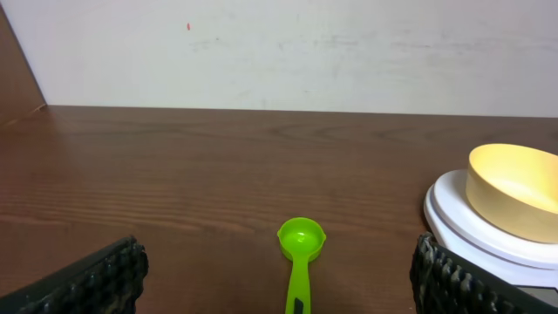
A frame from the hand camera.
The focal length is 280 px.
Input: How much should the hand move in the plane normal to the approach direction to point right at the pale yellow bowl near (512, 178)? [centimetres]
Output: right 26.2 cm, then down 8.9 cm
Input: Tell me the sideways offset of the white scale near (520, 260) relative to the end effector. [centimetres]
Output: right 21.8 cm
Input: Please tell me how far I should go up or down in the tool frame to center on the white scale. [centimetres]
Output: down 12.4 cm
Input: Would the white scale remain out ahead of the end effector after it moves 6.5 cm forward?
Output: yes
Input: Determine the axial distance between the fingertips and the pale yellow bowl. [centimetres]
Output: roughly 20.5 cm
